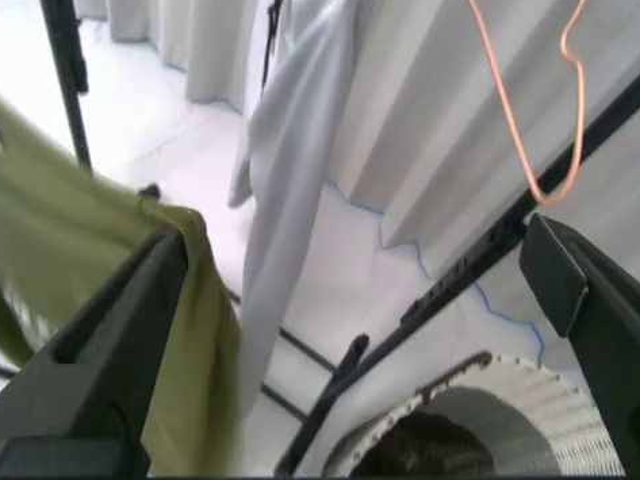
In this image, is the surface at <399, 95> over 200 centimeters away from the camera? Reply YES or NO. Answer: NO
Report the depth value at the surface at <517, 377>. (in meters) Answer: 0.763
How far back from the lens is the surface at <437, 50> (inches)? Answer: 40.0
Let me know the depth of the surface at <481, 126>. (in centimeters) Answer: 102.1
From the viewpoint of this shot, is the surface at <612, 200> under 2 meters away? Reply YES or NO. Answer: YES
